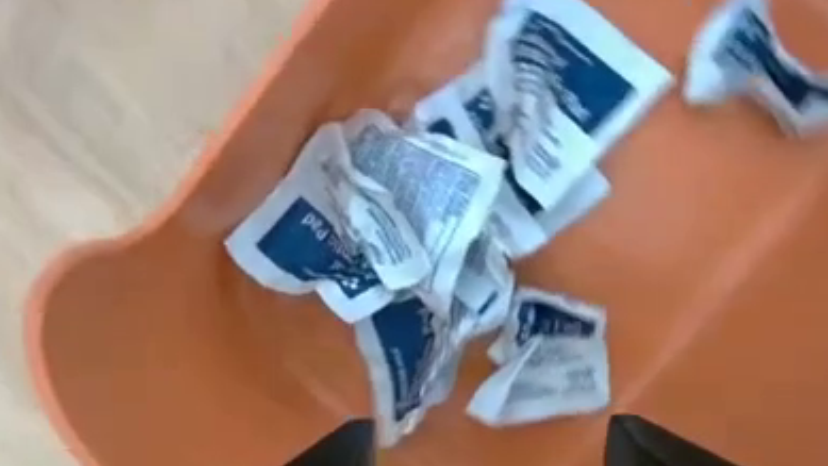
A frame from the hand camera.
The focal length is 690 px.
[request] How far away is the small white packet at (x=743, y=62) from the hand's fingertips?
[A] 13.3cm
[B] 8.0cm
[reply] [A] 13.3cm
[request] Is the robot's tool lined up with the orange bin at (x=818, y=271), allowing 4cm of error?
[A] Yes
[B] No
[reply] [B] No
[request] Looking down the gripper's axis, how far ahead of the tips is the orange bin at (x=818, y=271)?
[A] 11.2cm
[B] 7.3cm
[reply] [B] 7.3cm
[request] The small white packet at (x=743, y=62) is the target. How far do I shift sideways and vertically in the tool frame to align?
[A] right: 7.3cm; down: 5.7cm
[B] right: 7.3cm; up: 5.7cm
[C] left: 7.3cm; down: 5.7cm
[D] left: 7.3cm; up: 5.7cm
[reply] [B] right: 7.3cm; up: 5.7cm
